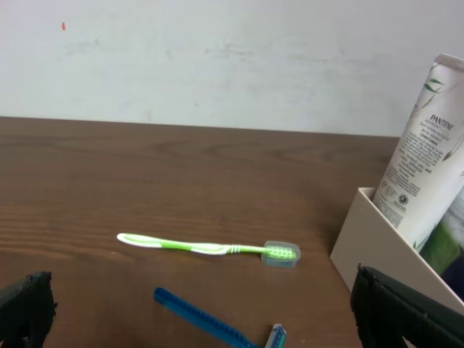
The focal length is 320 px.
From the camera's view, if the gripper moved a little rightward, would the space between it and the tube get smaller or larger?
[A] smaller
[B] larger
A
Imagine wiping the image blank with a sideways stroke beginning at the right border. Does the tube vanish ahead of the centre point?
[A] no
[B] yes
B
